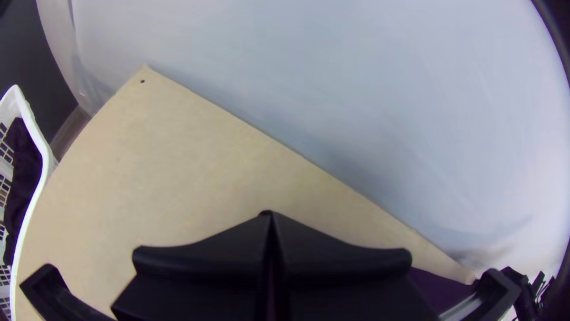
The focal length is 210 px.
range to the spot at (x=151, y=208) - 19.4 cm
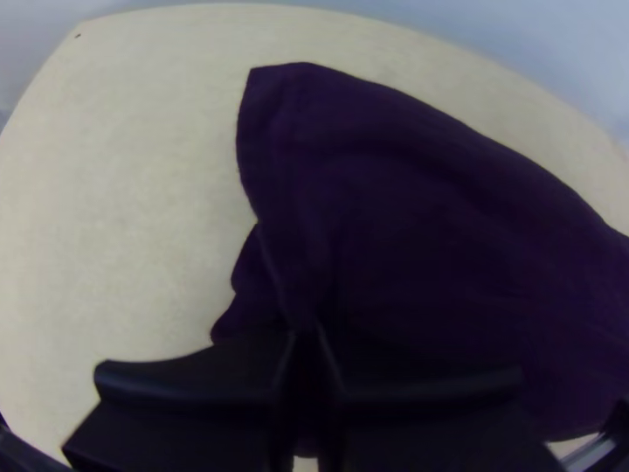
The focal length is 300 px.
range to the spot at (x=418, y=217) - 13.7 cm
